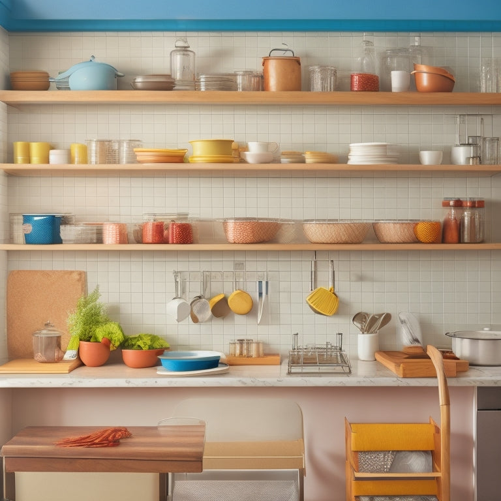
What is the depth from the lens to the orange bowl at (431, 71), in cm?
351.0
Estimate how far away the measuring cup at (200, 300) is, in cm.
369.7
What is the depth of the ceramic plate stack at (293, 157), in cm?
353.1
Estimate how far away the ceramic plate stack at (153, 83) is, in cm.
351.2
